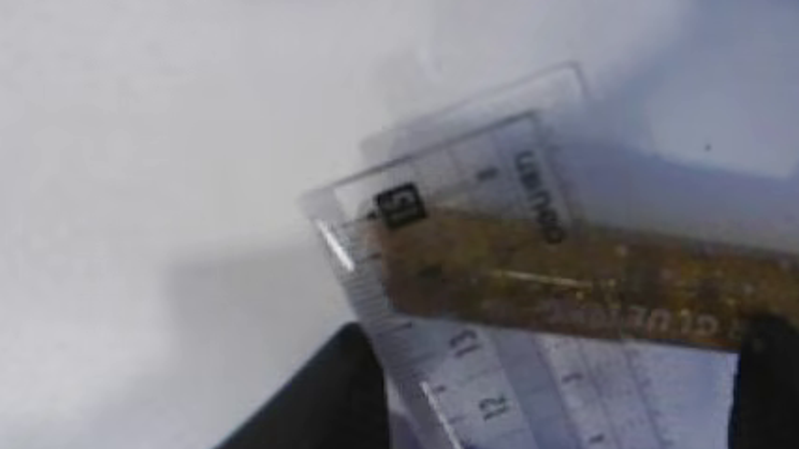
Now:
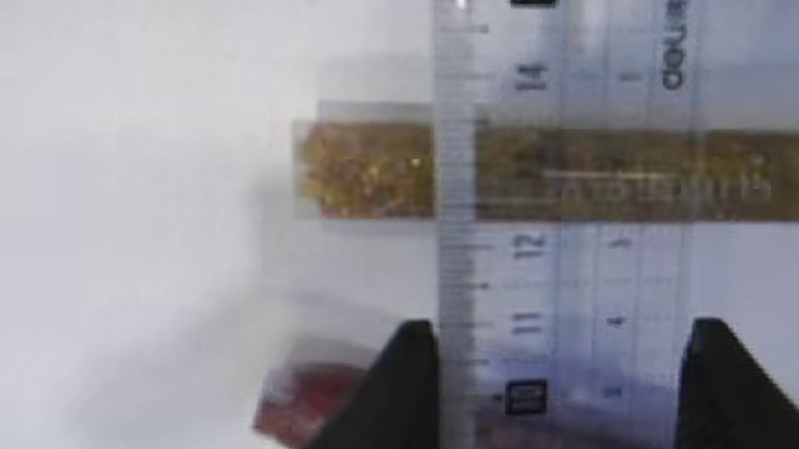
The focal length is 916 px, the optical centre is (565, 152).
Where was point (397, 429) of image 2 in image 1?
on the gripper
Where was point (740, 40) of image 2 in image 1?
out of view
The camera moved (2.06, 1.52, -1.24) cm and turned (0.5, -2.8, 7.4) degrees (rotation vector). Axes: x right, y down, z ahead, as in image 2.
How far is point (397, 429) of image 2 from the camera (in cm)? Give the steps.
Same point in image 1: it moves with the camera, so can't triangulate
Estimated depth ≈ 8.9 cm
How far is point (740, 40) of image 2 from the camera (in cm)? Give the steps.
Same point in image 1: out of view, so can't triangulate
Estimated depth ≈ 13.8 cm
